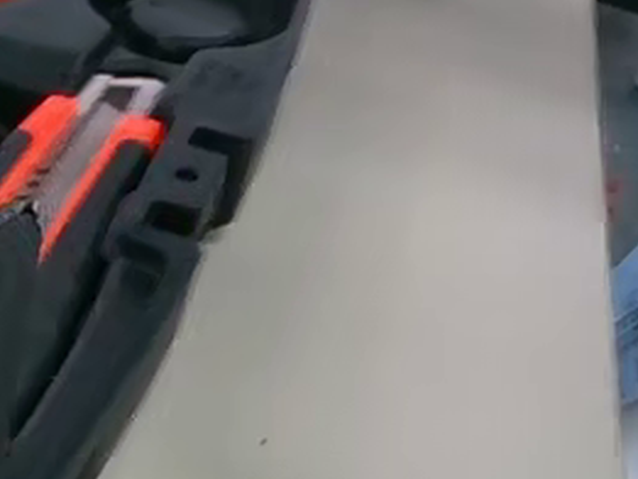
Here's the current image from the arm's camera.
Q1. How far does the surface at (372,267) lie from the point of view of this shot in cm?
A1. 22

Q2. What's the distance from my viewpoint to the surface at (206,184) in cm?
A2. 19

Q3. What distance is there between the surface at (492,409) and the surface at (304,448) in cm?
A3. 4

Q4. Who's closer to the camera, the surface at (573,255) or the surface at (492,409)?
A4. surface at (492,409)

